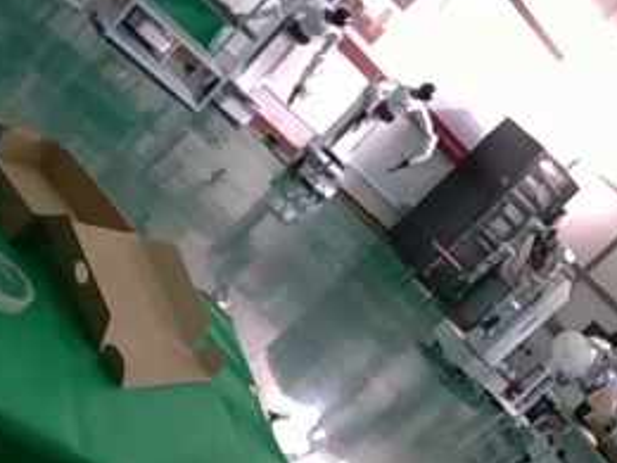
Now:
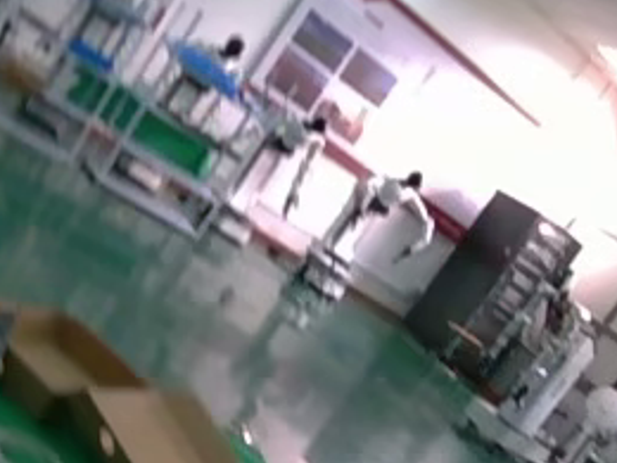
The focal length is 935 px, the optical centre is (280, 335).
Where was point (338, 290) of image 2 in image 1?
[329, 190]
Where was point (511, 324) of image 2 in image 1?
[494, 253]
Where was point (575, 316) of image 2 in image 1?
[559, 256]
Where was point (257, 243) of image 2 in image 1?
[257, 128]
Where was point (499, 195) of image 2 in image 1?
[507, 123]
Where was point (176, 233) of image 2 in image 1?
[177, 103]
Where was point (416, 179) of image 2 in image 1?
[427, 91]
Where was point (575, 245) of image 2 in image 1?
[572, 187]
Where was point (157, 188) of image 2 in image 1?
[165, 53]
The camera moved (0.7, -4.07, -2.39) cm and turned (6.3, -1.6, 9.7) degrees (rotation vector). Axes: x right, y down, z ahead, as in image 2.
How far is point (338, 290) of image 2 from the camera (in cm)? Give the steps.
In image 1: (329, 190)
Lens distortion: small
With the camera's turn undone = (329, 190) rotated by (-6.3, 1.6, -9.7) degrees = (338, 285)
Disparity in y = 285 - 290 = -5 px, too small to triangulate
Estimated depth ~ 854.9 cm
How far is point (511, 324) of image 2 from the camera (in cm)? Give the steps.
In image 1: (494, 253)
Lens distortion: small
With the camera's turn undone = (494, 253) rotated by (-6.3, 1.6, -9.7) degrees = (512, 318)
Disparity in y = 318 - 324 = -6 px, too small to triangulate
Estimated depth ~ 785.3 cm
